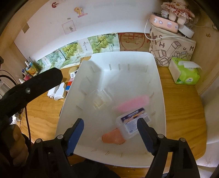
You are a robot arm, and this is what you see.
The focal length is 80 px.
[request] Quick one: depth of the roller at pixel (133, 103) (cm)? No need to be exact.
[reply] 25 cm
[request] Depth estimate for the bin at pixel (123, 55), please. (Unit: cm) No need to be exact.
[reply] 26 cm
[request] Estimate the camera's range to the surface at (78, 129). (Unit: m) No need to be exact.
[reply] 0.09 m
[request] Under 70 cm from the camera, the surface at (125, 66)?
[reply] yes
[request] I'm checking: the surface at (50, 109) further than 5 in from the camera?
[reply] yes
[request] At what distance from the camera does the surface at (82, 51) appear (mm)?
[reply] 423 mm
